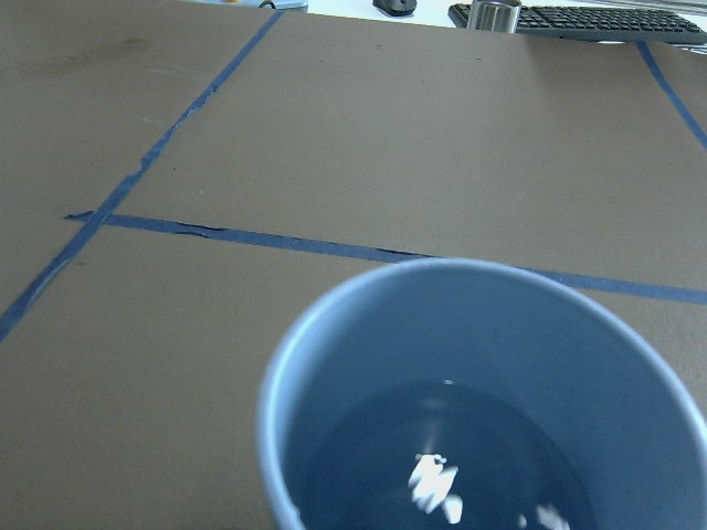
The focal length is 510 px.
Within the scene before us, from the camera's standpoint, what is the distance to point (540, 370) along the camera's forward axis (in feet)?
0.435

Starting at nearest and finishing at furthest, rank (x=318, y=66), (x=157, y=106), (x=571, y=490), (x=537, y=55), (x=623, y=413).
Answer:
(x=623, y=413)
(x=571, y=490)
(x=157, y=106)
(x=318, y=66)
(x=537, y=55)

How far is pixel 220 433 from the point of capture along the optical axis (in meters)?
0.197

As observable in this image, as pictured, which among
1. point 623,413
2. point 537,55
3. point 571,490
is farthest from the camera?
point 537,55

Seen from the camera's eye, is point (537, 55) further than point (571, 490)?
Yes

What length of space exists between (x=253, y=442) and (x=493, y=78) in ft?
1.326

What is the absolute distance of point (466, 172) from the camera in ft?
1.148

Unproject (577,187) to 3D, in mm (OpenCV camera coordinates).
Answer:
(149, -51, 343)

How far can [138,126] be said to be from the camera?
373mm

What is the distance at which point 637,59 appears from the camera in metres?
0.534

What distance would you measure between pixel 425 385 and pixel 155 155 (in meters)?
0.265

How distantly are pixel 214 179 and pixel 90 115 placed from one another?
134 mm

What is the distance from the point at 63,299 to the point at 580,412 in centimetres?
22.8

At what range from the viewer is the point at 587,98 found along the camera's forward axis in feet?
1.482

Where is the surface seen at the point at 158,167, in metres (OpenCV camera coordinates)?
(-0.128, -0.063, 0.334)

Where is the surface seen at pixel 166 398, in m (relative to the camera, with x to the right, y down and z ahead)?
(-0.076, 0.055, 0.207)

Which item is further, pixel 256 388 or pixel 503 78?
pixel 503 78

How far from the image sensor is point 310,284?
26.1 centimetres

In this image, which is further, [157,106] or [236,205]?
[157,106]

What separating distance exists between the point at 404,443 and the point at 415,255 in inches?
4.72

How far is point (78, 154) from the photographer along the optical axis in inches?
13.46

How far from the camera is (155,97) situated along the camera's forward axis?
410 millimetres

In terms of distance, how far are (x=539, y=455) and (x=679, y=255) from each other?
0.196m
